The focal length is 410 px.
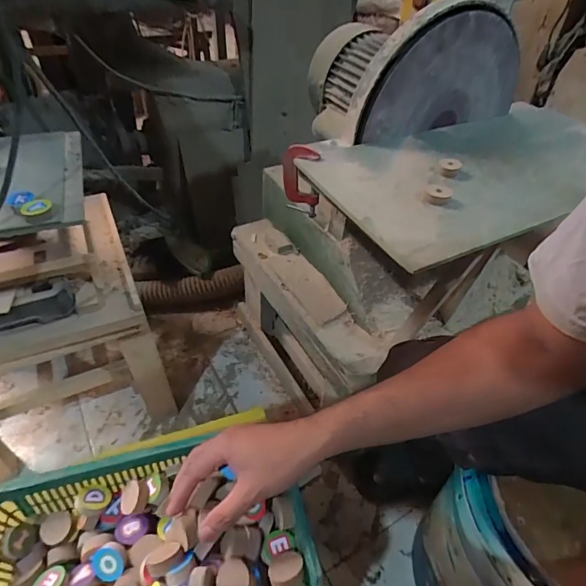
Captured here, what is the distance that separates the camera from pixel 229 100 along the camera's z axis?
3.807 ft

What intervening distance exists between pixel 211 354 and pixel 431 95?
0.770m

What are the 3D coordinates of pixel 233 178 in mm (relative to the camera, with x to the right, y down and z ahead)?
(-173, -329, 1184)

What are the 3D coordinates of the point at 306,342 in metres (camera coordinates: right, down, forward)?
(0.025, 0.089, 0.726)

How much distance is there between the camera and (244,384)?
995 millimetres

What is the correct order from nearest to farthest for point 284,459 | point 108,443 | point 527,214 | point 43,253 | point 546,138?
point 284,459
point 527,214
point 546,138
point 43,253
point 108,443

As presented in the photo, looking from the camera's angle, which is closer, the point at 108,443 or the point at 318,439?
the point at 318,439

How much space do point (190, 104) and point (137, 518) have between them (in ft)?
3.389

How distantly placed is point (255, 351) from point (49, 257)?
20.77 inches

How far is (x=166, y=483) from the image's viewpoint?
415 millimetres

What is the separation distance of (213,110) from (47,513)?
3.453 feet

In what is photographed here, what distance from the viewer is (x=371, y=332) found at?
667 millimetres

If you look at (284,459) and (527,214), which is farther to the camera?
(527,214)

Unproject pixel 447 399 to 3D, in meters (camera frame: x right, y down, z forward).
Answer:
(0.135, 0.093, 0.355)

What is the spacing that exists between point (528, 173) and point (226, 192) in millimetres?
864

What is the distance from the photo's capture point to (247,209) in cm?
125.7

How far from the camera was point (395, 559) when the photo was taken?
0.738 m

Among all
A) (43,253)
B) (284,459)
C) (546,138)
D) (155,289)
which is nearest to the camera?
(284,459)

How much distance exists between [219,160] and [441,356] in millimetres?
955

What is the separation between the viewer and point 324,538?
75.7 centimetres

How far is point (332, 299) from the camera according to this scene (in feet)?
2.369

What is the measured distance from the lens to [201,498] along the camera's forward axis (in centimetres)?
38.3

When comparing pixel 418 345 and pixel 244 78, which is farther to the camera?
pixel 244 78
